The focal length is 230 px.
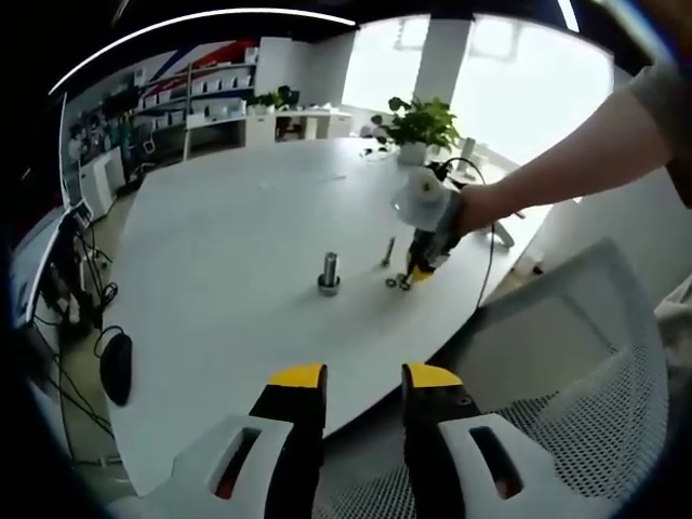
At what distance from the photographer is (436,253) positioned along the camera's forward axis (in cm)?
32.2

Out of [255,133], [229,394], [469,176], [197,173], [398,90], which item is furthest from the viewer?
[398,90]

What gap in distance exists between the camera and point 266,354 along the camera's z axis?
25.8cm

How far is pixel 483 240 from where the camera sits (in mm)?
573

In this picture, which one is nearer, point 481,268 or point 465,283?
point 465,283

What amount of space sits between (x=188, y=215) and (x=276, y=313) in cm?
39.6

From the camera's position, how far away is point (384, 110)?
3210mm

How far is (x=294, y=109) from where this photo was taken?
9.474 feet

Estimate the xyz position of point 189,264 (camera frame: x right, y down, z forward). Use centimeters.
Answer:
(-31.8, 0.0, 33.9)

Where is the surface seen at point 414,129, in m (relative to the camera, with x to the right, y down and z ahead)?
(0.226, -0.572, 0.833)

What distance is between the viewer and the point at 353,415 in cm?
21.9

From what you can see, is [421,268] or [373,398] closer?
[373,398]

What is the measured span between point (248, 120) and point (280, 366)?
2.942m

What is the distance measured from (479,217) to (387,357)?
0.223 m

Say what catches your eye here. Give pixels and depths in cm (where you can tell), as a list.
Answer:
- cable (490,257)
- black mouse (116,368)
- mesh office chair (562,368)
- stud (330,270): 32.4 cm
- potted plant (416,124): 84.2 cm

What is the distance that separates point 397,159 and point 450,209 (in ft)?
2.873

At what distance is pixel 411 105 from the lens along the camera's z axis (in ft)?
2.740

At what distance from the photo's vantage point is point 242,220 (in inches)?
18.26
